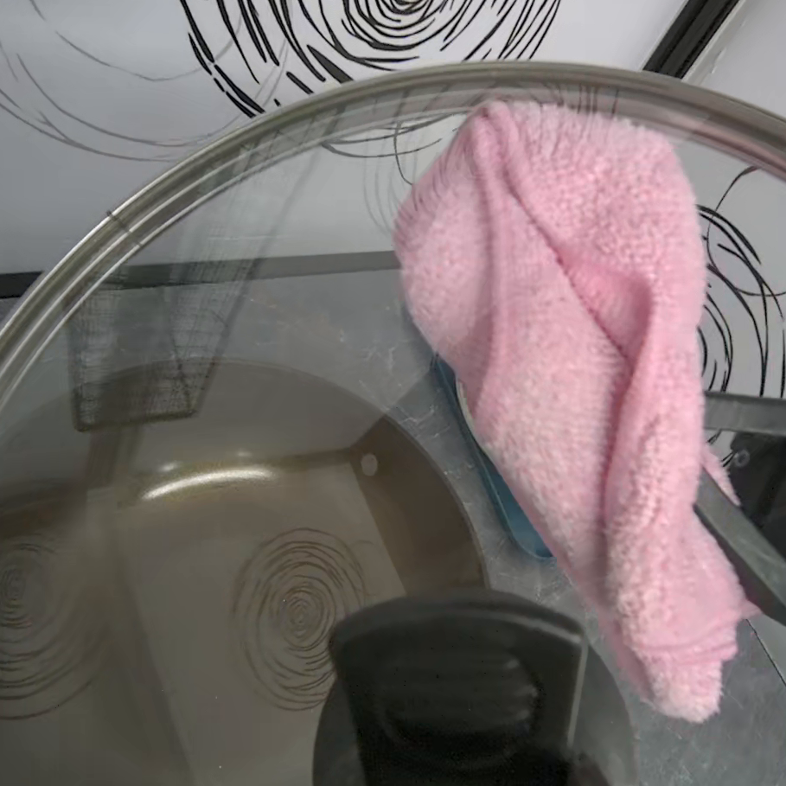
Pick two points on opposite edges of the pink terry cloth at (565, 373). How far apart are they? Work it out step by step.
Actual span: about 12.7 cm
Endpoints: (529, 103), (598, 612)
Span in the image = sqrt((598 - 529)^2 + (612 - 103)^2) = 514 px
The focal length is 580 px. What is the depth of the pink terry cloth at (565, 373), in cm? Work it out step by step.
Distance = focal length * actual span / span in the image = 580 * 12.7 / 514 = 14.3 cm
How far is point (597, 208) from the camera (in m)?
0.147
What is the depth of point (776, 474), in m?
0.188
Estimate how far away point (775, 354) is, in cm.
60.2
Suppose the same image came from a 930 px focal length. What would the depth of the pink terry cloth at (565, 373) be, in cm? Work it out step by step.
Distance = focal length * actual span / span in the image = 930 * 12.7 / 514 = 23.0 cm
